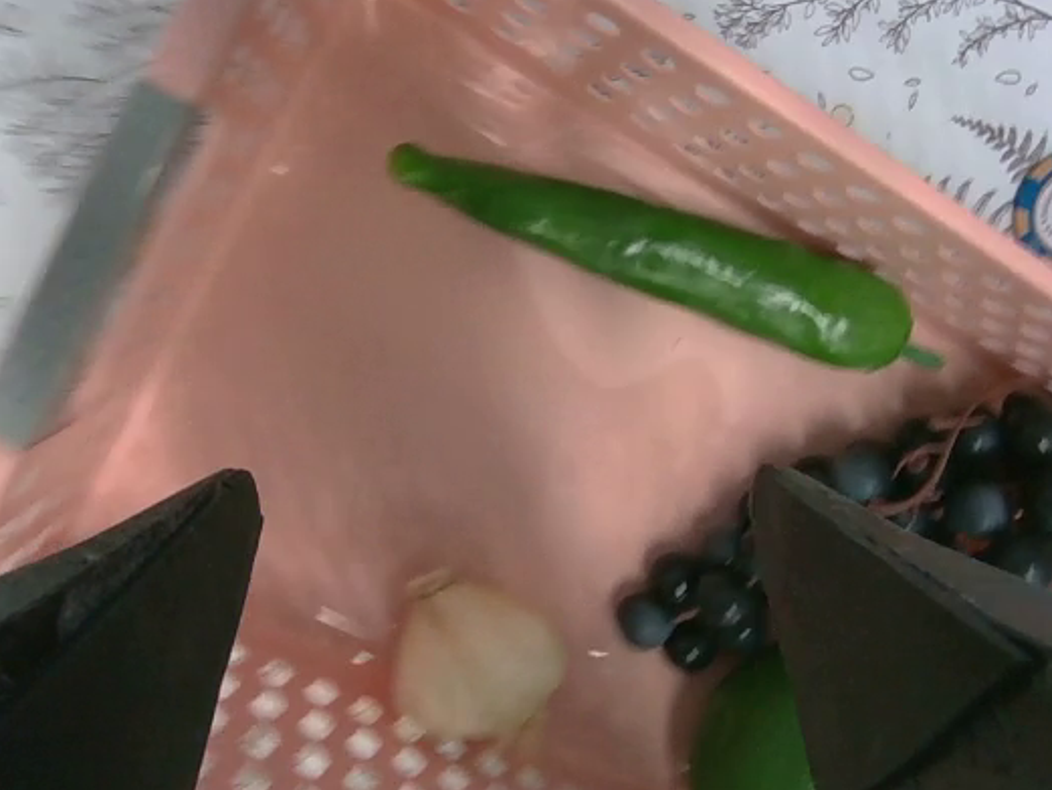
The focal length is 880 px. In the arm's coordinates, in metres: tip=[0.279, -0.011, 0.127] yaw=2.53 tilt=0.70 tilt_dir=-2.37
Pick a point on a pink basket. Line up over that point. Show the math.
Pink basket: at (495, 421)
Spot straight below the gripper: (446, 363)
Gap right in the picture ≈ 0.015 m
Gap up in the picture ≈ -0.019 m
Picture right, in the arm's axes = (cos(yaw), sin(yaw)) = (cos(2.53), sin(2.53)) = (-0.819, 0.574)
Picture up, in the arm's axes = (-sin(yaw), cos(yaw)) = (-0.574, -0.819)
Move = gap right × picture right + gap up × picture up = 0.015 × (-0.819, 0.574) + (-0.019) × (-0.574, -0.819) = (-0.001, 0.024) m
Target = tip + move = (0.279, -0.011) + (-0.001, 0.024) = (0.278, 0.013) m
Length of the move = √((-0.001)² + 0.024²) = 0.024 m
Lined up to begin with (within 0.02 m)? 0.024 ≥ 0.02, so no
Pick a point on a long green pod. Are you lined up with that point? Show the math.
Long green pod: at (804, 300)
Spot straight below the gripper: (446, 363)
Gap right in the picture ≈ 0.103 m
Gap up in the picture ≈ 0.020 m
Picture right, in the arm's axes = (cos(yaw), sin(yaw)) = (cos(2.53), sin(2.53)) = (-0.819, 0.574)
Picture up, in the arm's axes = (-sin(yaw), cos(yaw)) = (-0.574, -0.819)
Move = gap right × picture right + gap up × picture up = 0.103 × (-0.819, 0.574) + 0.020 × (-0.574, -0.819) = (-0.096, 0.043) m
Target = tip + move = (0.279, -0.011) + (-0.096, 0.043) = (0.183, 0.032) m
Length of the move = √((-0.096)² + 0.043²) = 0.105 m
Lined up (within 0.02 m)? 0.105 ≥ 0.02, so no
